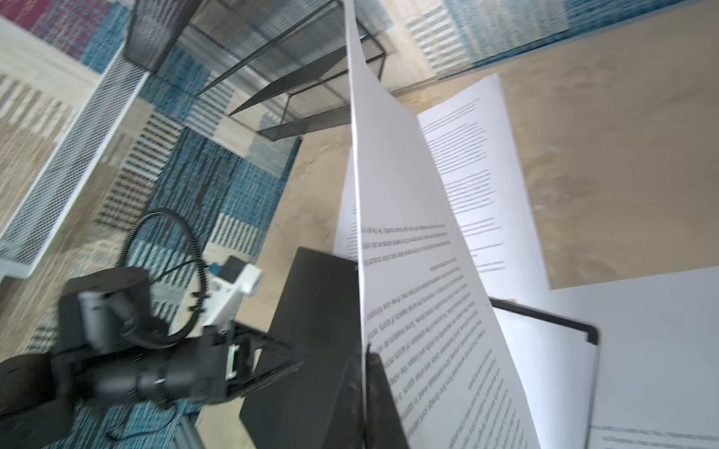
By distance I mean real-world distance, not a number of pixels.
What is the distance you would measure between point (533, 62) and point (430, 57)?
6.53 inches

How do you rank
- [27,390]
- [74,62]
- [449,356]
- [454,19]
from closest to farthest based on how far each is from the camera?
[449,356] < [27,390] < [454,19] < [74,62]

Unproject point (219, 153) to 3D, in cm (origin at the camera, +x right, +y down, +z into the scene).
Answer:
(-34.3, -16.4, 70.6)

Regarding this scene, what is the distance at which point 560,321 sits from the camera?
0.878ft

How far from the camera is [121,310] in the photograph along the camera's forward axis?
26.8 centimetres

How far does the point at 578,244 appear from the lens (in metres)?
0.278

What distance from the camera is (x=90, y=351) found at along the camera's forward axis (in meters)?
0.261

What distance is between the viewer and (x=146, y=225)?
2.042 feet

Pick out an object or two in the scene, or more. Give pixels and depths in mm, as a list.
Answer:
- lifted sheet (424, 289): 126 mm

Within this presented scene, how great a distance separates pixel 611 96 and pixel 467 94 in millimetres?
176

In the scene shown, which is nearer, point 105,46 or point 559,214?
point 559,214

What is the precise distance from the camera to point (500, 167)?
1.170ft

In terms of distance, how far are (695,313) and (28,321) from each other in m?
0.888

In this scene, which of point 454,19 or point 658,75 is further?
point 454,19

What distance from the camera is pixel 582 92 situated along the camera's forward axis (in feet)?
1.044

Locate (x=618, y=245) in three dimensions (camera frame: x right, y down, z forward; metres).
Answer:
(0.231, 0.017, 0.257)

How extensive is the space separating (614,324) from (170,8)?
536 mm

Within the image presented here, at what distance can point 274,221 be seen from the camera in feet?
2.363
